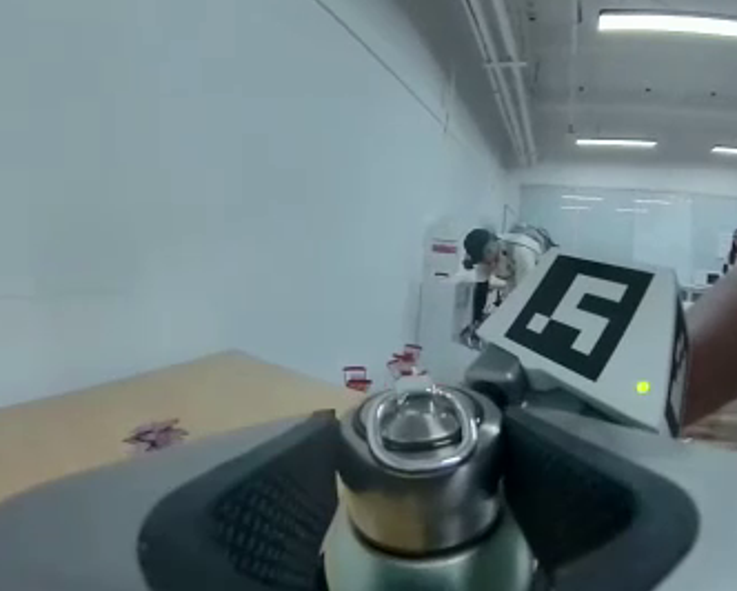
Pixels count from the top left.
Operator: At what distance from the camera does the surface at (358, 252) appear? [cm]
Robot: 179.5 cm
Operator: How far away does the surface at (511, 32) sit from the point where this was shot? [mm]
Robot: 1926 mm
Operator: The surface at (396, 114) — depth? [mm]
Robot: 1933 mm
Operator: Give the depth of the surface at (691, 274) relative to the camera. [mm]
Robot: 4084 mm
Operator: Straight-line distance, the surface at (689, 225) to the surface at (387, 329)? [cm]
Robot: 576.1 cm
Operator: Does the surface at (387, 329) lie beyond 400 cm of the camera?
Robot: no
